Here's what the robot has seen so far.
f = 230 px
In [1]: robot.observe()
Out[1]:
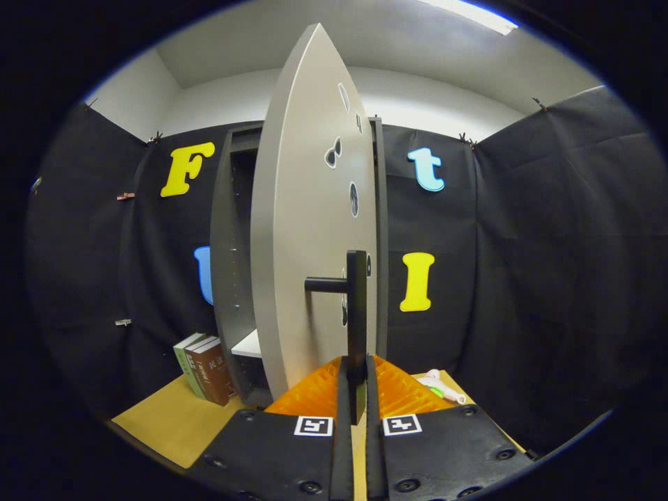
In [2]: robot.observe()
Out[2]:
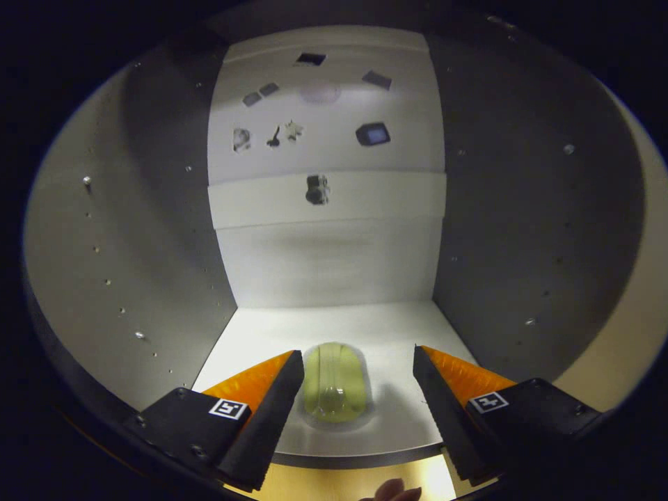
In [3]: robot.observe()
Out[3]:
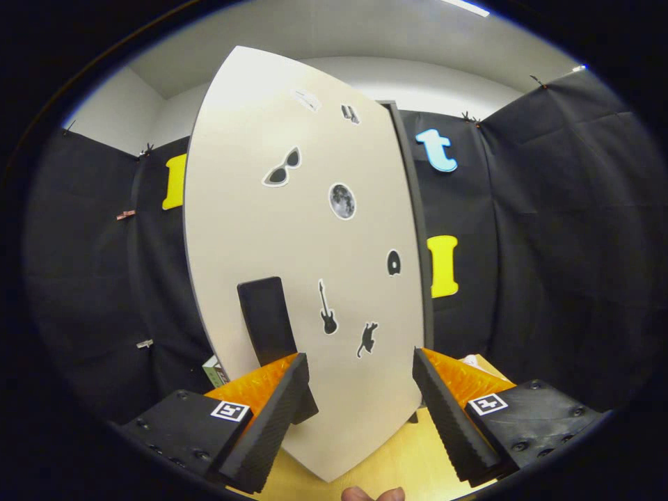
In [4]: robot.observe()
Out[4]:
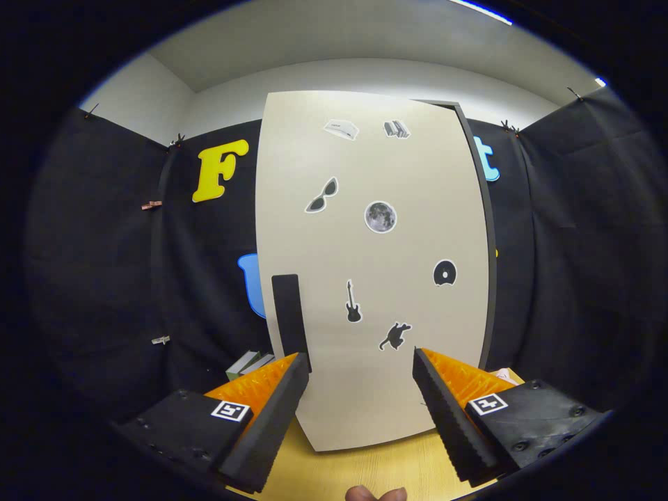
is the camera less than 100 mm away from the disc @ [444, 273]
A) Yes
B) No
B
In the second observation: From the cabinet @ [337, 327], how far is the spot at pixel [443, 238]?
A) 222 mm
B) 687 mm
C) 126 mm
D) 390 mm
A
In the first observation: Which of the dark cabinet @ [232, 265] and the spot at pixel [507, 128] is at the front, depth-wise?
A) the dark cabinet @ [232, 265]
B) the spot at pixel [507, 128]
A
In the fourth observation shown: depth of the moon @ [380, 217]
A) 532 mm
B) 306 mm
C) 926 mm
B
